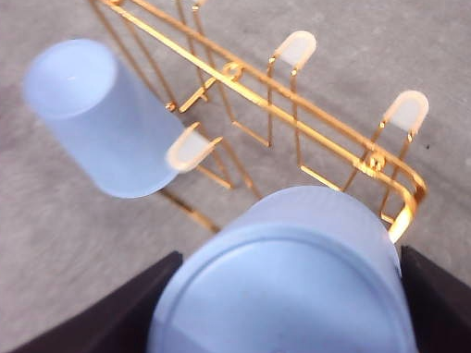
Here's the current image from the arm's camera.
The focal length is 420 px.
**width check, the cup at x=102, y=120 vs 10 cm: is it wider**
No.

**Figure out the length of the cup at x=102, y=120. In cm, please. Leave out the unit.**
12.3

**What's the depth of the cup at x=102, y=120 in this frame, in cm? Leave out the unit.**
25.4

